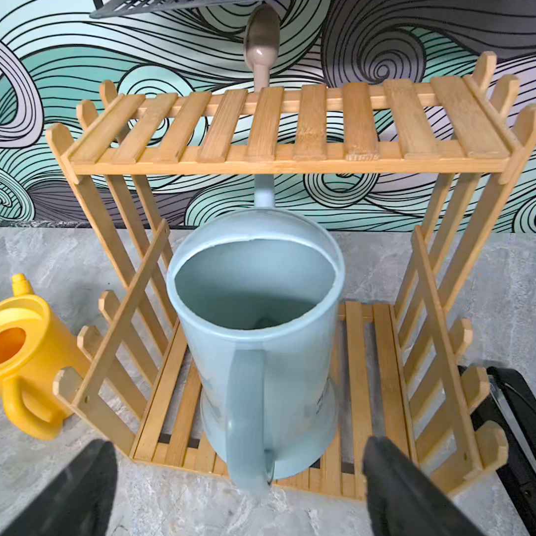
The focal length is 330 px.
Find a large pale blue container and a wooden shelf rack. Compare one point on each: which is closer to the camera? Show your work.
Large pale blue container: at (258, 332), depth ≈ 19.5 cm
Wooden shelf rack: at (312, 131), depth ≈ 22.3 cm
Depths: 19.5 < 22.3
Closer: large pale blue container
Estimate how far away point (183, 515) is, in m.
0.33
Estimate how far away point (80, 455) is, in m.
0.09
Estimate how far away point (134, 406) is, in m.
0.36
